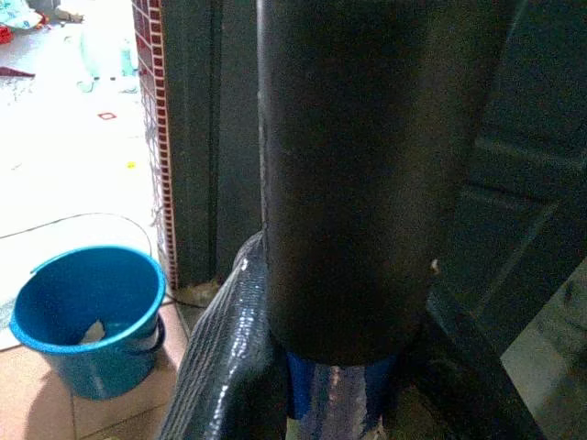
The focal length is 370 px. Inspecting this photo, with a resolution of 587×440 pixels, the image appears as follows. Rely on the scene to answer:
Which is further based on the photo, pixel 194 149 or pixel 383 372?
pixel 194 149

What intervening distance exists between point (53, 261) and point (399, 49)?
88.2 centimetres

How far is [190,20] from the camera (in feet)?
2.033

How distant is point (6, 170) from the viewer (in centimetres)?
135.2

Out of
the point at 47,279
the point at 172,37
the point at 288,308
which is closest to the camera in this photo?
the point at 288,308

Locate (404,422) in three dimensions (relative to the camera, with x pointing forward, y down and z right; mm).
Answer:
(65, 36, 19)

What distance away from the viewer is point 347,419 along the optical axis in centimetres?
6.5

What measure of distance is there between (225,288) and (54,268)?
2.743 ft

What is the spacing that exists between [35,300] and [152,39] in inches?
21.34

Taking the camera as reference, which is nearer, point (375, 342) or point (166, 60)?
point (375, 342)

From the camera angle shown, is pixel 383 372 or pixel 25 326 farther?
pixel 25 326

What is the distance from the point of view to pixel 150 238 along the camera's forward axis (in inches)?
46.03

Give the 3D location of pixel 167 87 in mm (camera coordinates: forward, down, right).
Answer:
(681, -238, -233)

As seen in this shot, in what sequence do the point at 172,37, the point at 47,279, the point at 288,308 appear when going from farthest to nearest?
the point at 47,279
the point at 172,37
the point at 288,308

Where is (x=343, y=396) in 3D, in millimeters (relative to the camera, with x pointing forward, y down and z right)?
(62, 30, 8)

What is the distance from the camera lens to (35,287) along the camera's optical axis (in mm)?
724

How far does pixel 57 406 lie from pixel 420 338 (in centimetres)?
95.8

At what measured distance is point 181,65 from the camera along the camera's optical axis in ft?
2.174

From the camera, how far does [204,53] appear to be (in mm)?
663

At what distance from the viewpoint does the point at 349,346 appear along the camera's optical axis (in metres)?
0.056

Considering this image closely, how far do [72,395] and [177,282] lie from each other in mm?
344

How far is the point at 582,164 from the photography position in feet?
2.038

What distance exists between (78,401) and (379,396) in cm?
93.8
